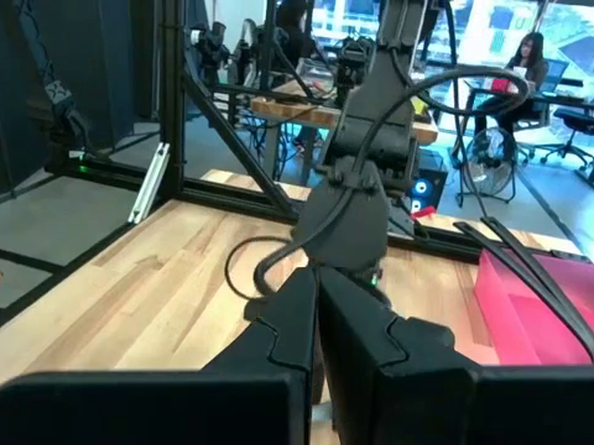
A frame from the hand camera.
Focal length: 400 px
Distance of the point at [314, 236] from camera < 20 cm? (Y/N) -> N
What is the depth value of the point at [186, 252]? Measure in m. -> 0.592 m
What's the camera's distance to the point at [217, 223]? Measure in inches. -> 27.1 in
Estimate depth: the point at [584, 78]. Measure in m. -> 3.725 m
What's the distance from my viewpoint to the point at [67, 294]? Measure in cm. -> 47.6 cm
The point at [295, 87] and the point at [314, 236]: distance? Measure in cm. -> 178.5 cm
